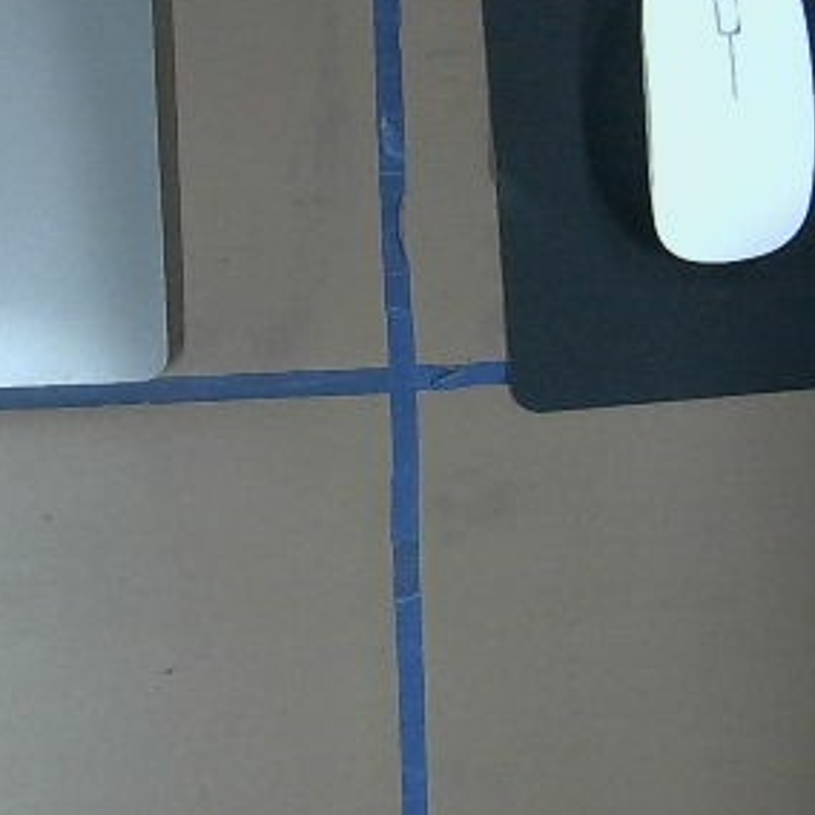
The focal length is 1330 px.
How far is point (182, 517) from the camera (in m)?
0.50
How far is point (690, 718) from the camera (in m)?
0.51
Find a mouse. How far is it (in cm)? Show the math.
Pixel: (724, 35)
Edges: (647, 106), (813, 99)
Size in the image = √((813 - 647)² + (106 - 99)²) = 166 px
True size ≈ 5.8 cm
Depth = focal length · true size / size in the image = 1330 · 5.8 / 166 = 46.5 cm
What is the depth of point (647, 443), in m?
0.49
